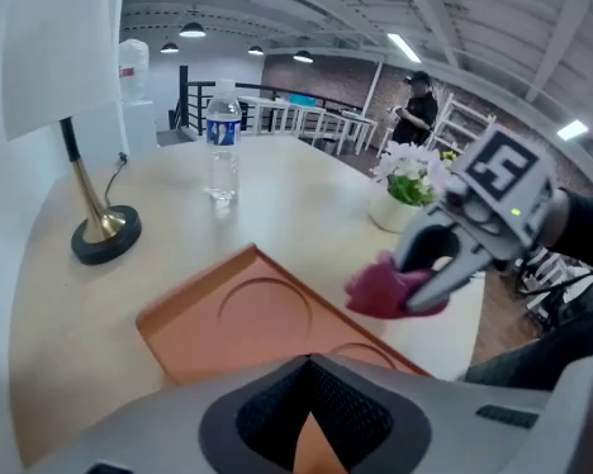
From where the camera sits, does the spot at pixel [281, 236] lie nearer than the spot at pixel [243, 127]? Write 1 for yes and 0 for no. 1
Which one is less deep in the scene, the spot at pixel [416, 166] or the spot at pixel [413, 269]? the spot at pixel [413, 269]
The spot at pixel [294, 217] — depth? It's 15.9 inches away.
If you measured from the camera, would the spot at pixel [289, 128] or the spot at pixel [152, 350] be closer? the spot at pixel [152, 350]
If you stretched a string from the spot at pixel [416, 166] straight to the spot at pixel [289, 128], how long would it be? roughly 148.8 inches
